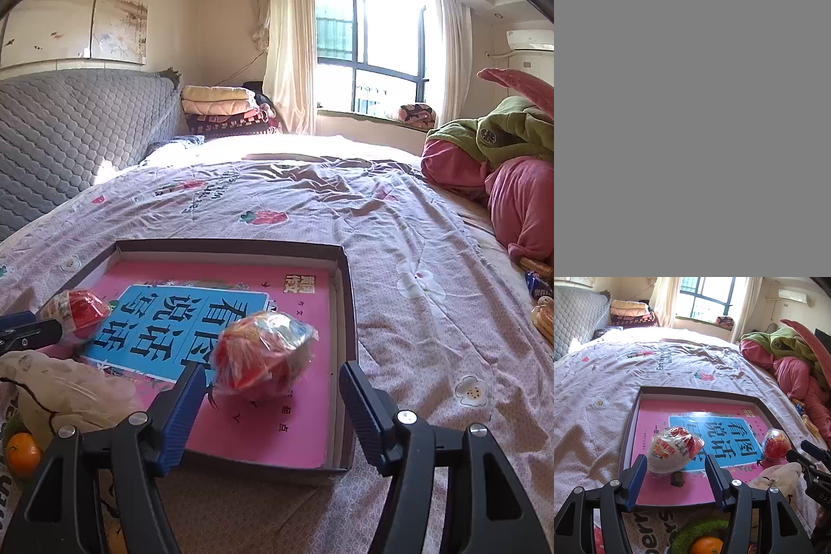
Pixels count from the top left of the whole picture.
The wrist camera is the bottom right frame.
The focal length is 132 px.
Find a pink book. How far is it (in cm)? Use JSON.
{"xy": [696, 409], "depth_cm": 27.4}
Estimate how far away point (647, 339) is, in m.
0.646
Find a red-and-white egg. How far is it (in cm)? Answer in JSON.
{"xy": [675, 449], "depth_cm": 13.6}
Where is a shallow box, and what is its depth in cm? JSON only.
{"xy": [692, 391], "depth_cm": 28.3}
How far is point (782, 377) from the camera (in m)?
0.520
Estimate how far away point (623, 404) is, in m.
0.253
